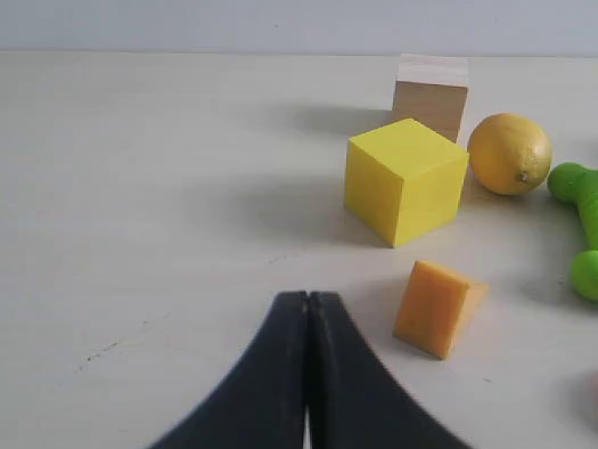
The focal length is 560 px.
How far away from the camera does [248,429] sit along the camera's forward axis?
71mm

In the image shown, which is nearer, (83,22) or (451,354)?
(451,354)

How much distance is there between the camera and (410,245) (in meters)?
0.392

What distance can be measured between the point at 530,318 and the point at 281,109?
30.6cm

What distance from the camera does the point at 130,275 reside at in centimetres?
37.1

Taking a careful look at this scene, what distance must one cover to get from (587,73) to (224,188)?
1.432 ft

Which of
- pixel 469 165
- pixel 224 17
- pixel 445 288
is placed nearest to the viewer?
pixel 445 288

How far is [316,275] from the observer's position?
1.213 feet

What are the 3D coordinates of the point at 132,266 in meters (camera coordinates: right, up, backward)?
(-0.110, -0.027, -0.377)

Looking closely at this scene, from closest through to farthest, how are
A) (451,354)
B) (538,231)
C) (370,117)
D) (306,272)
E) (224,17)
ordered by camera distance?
(451,354) → (306,272) → (538,231) → (370,117) → (224,17)

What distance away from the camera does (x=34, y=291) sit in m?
0.360

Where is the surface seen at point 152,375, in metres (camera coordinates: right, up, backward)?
(-0.079, -0.081, -0.313)

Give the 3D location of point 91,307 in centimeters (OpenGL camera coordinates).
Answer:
(-12.6, -5.0, -34.9)

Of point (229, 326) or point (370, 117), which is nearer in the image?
point (229, 326)

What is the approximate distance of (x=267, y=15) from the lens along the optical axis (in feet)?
2.042

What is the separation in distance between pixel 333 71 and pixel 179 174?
0.245m

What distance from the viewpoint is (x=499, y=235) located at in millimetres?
401

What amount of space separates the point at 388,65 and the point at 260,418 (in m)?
0.600

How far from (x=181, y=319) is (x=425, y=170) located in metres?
0.178

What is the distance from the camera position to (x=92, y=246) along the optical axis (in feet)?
1.285

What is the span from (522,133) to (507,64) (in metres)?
0.266

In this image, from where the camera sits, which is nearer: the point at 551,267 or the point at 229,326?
the point at 229,326

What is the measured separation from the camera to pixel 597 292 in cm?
34.1
